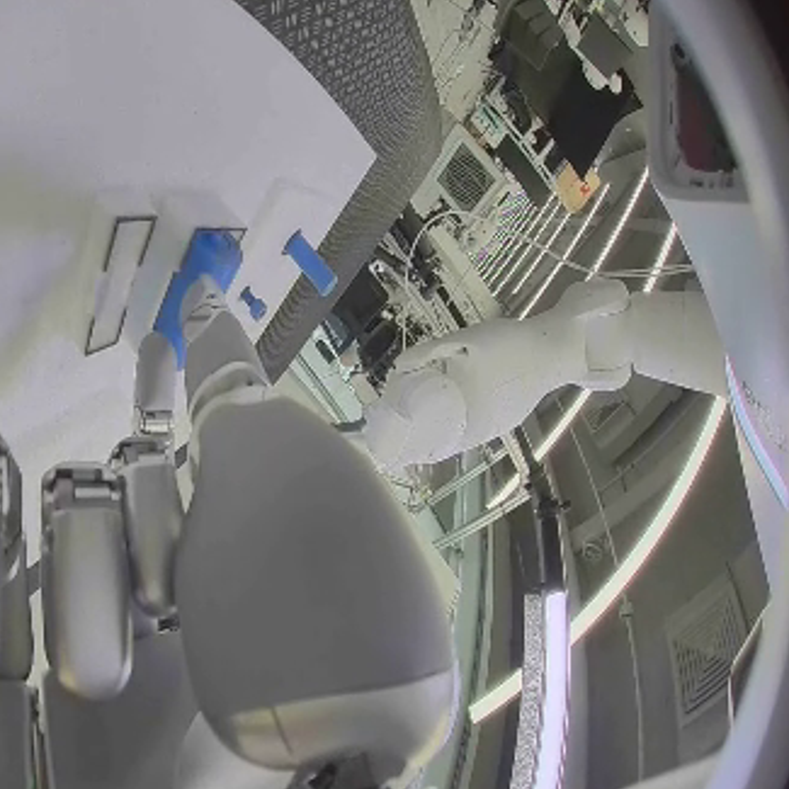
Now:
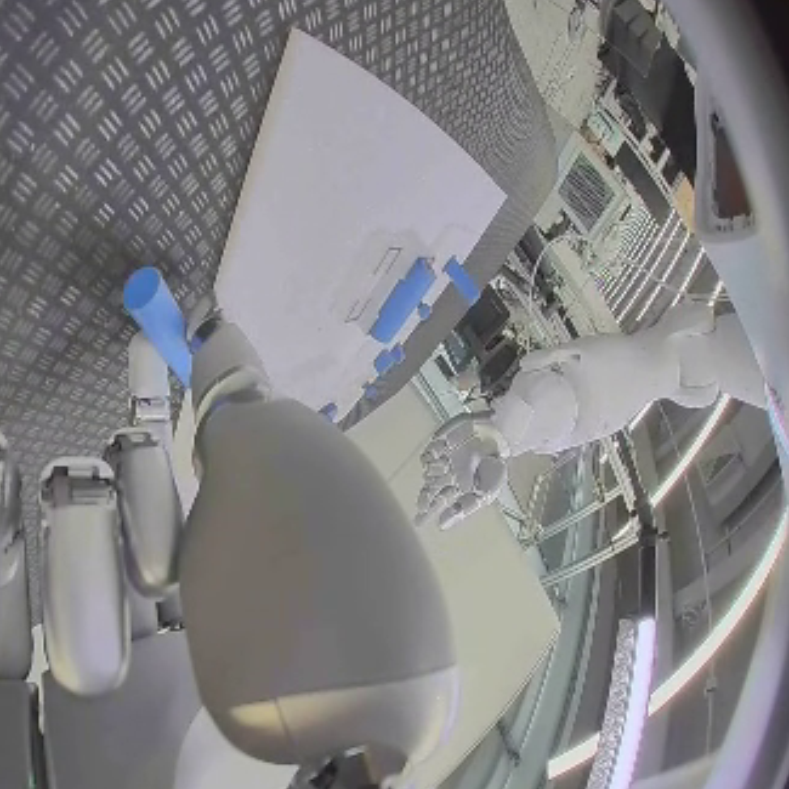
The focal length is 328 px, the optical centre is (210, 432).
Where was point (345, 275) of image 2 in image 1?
[65, 281]
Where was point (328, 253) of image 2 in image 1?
out of view
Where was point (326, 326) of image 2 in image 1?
[71, 360]
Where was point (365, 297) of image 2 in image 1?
[115, 309]
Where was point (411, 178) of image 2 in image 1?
[162, 86]
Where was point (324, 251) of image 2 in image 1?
out of view
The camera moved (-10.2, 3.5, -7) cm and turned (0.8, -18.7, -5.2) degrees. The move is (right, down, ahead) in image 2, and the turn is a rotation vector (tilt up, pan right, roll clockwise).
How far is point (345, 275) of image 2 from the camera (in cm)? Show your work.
Match in image 1: (65, 281)
Lens distortion: too large to triangulate
Depth by eye ≈ 19.8 cm
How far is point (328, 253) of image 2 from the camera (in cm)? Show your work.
Match in image 1: out of view, so can't triangulate
Depth by eye ≈ 17.1 cm
